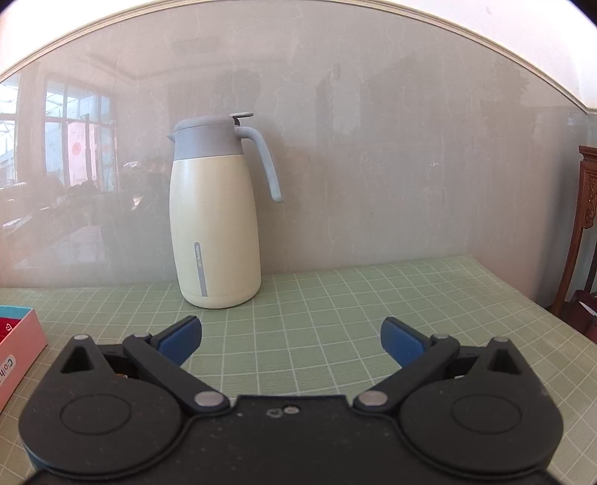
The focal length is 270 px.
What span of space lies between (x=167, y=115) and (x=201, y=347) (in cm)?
38.2

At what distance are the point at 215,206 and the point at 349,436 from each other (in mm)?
333

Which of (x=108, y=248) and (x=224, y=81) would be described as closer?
(x=224, y=81)

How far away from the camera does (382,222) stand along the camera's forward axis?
20.30 inches

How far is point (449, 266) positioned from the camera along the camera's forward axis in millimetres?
497

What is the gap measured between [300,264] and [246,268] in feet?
0.498

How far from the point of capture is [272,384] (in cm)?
25.3

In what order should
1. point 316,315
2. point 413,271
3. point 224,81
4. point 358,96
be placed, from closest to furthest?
point 316,315 → point 224,81 → point 358,96 → point 413,271

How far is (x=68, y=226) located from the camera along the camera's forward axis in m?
0.433

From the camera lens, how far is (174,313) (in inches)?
14.80

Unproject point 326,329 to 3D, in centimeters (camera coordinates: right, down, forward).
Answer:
(4.2, 9.5, 33.6)

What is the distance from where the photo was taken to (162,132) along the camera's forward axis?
1.358 feet

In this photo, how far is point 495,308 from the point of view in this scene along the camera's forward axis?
1.113ft

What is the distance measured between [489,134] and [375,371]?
0.590m

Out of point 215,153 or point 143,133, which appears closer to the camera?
point 215,153

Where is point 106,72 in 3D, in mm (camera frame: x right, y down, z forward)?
(-352, -343, 352)

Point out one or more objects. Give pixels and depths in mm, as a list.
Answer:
- cream jug (214,223): 349 mm

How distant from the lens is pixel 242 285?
391 millimetres
